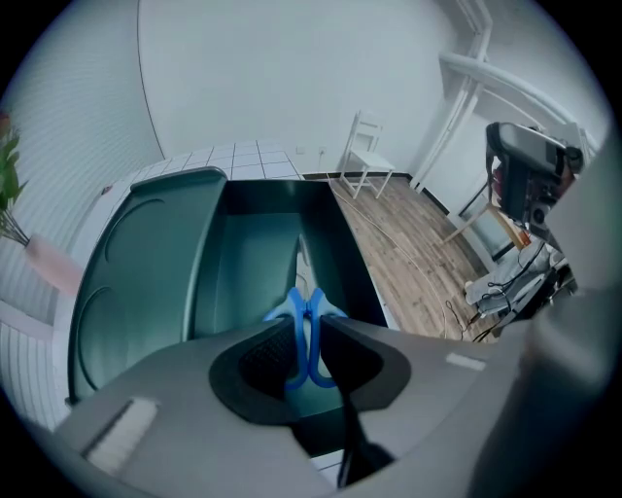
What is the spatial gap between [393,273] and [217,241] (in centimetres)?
130.1

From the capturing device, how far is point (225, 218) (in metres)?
0.177

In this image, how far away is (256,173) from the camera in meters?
0.268

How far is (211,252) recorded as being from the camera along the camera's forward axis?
120 mm

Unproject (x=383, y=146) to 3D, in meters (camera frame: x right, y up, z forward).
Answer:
(1.024, 1.323, 1.597)

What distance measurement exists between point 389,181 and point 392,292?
1.831 meters

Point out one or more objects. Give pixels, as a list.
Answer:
- scissors (306, 317)

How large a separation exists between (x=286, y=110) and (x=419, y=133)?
201.4 cm

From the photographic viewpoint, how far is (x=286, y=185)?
0.172 metres

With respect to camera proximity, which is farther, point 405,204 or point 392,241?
point 405,204

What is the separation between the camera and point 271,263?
0.531ft

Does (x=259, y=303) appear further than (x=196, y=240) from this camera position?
Yes

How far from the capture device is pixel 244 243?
0.170 m

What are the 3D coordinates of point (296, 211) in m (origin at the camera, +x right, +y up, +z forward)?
(-0.013, 0.049, 0.207)

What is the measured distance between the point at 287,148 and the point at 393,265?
147.8 centimetres

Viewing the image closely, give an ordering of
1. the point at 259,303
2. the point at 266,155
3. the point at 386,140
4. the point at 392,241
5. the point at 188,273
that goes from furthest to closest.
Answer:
the point at 386,140 > the point at 392,241 > the point at 266,155 > the point at 259,303 > the point at 188,273

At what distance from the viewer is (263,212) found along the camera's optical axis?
19.8 centimetres

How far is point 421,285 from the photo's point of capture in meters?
1.078
